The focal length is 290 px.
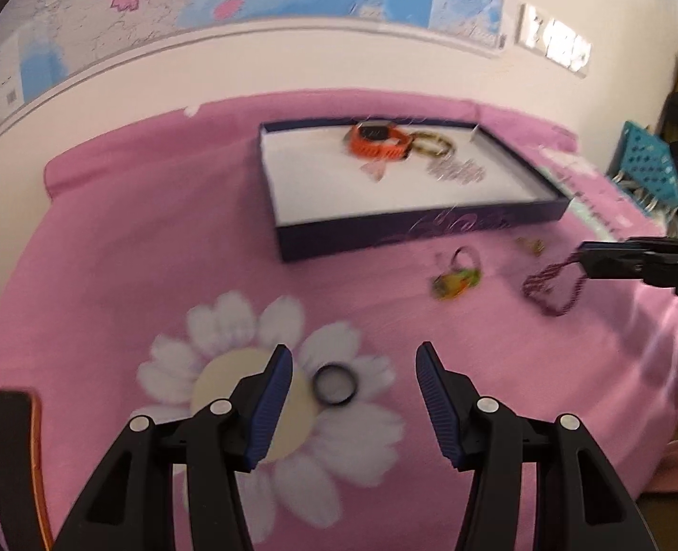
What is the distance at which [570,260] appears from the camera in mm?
152

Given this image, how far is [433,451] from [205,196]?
0.851 ft

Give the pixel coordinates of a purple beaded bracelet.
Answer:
(550, 285)

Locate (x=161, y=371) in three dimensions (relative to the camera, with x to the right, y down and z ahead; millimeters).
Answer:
(-99, 53, 134)

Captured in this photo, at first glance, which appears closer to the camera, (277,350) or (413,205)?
(277,350)

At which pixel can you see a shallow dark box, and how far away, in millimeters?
(398, 233), 199 millimeters

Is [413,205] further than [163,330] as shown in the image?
Yes

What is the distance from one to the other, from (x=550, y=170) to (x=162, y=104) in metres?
0.57

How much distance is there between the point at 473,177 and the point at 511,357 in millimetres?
215

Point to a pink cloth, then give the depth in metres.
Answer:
(113, 254), 0.188 metres

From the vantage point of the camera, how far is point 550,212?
0.771 ft

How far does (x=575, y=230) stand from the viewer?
0.24 m

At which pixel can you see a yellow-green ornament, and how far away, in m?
[455, 278], 0.179 m

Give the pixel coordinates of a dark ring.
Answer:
[334, 385]

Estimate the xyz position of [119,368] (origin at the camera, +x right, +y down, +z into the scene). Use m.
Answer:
(-0.131, 0.055, 0.130)

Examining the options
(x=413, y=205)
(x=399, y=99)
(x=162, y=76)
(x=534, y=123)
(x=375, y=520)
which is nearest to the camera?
(x=375, y=520)

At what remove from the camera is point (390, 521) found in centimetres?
9.3

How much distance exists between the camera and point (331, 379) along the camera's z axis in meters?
0.14

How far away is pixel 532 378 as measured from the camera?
0.458ft

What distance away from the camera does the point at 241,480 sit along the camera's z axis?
0.10 m

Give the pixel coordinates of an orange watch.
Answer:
[378, 141]

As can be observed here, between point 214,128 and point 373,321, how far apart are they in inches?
12.94

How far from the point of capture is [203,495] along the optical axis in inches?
1.77
